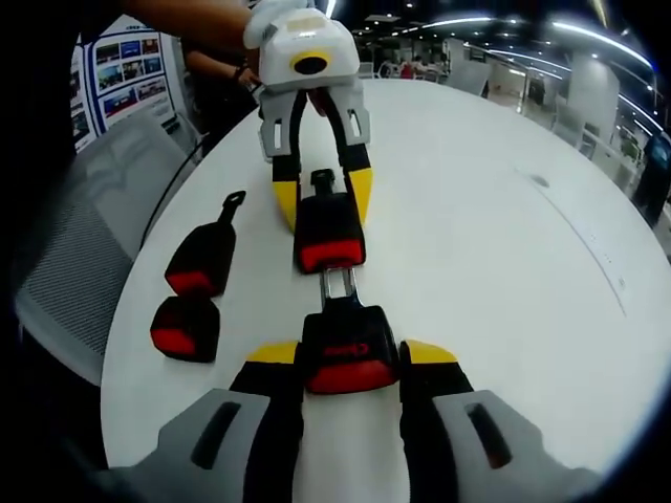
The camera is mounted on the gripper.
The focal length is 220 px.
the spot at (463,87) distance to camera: 104 centimetres
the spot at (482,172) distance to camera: 28 centimetres
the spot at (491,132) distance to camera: 40 centimetres
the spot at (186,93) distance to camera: 125 centimetres
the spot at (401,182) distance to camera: 26 centimetres
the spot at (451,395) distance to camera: 6 centimetres
